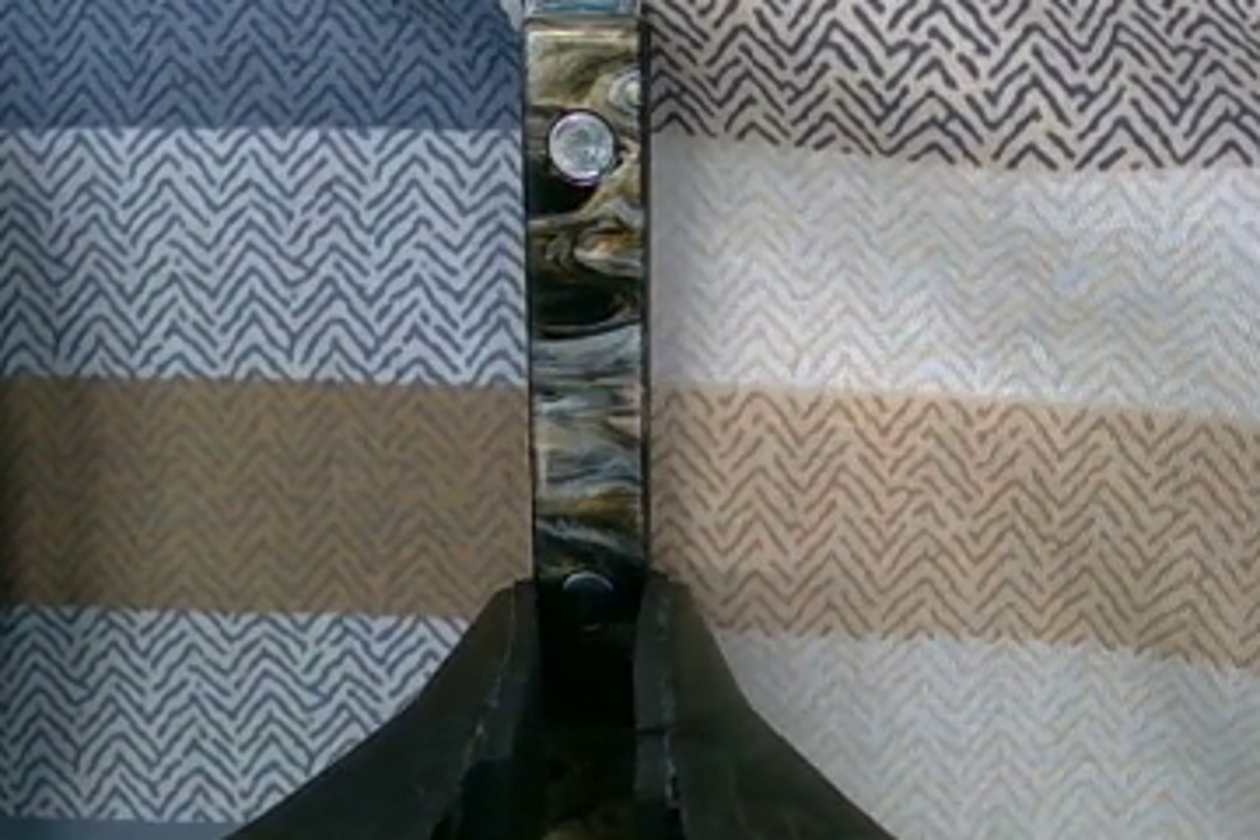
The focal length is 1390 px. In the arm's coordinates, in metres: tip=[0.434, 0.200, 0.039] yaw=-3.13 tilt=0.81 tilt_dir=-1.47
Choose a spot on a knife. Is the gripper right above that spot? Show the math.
Knife: at (589, 292)
Where the gripper would land: (598, 619)
Offset right in the image ≈ 0.002 m
Offset up in the image ≈ 0.034 m
Image right, in the arm's axes = (cos(yaw), sin(yaw)) = (cos(-3.13), sin(-3.13)) = (-1.000, -0.012)
Image up, in the arm's axes = (-sin(yaw), cos(yaw)) = (0.012, -1.000)
Move = offset right × image right + offset up × image up = 0.002 × (-1.000, -0.012) + 0.034 × (0.012, -1.000) = (-0.002, -0.034) m
New position = tip + move = (0.434, 0.200) + (-0.002, -0.034) = (0.432, 0.166) m
Length of the move = √((-0.002)² + (-0.034)²) = 0.034 m
Lined up (within 0.02 m)? 0.034 ≥ 0.02, so no
